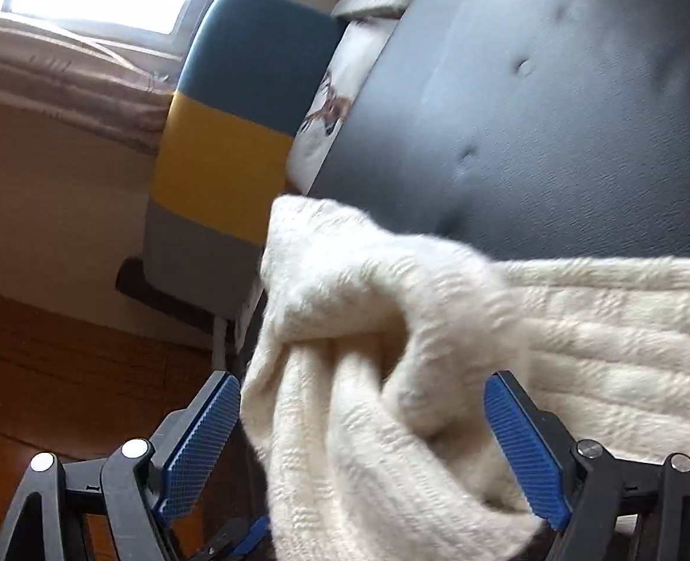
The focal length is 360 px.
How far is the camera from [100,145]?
109.6cm

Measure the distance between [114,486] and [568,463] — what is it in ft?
0.333

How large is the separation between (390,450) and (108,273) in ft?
5.542

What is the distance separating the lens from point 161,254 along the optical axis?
1.189m

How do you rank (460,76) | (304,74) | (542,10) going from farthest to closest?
(304,74)
(460,76)
(542,10)

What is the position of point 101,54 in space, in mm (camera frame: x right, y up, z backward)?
(-846, 759, -848)

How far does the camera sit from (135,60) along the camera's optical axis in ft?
3.010

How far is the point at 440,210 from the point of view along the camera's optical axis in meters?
0.241

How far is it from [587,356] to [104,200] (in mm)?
1583

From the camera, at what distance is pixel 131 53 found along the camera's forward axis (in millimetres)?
898

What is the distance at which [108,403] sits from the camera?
1250 millimetres

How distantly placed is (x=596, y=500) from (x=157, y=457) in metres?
0.097

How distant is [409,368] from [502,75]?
0.204 meters

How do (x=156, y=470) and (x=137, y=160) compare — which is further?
(x=137, y=160)

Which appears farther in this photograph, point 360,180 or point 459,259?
point 360,180

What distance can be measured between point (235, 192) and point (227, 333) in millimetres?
495

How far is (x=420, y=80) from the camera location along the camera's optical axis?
0.297m

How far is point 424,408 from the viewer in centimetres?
13.4

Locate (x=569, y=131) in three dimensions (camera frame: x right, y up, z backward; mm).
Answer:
(117, 78, -151)

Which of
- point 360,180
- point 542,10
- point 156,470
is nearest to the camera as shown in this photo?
point 156,470

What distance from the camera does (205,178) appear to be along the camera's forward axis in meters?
1.030

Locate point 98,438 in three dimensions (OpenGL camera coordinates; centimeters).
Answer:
(-100.2, -64.1, -111.1)

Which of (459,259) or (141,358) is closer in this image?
(459,259)
